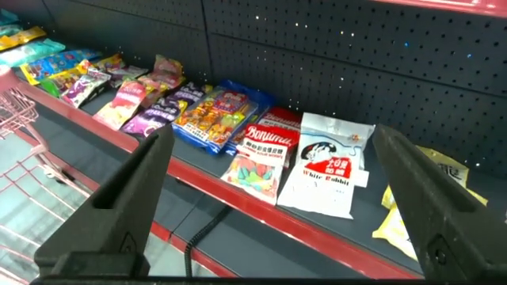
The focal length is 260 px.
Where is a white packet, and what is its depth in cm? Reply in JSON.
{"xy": [318, 191], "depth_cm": 50.9}
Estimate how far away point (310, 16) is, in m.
0.54
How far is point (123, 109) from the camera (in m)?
0.71
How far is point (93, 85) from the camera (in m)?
0.79
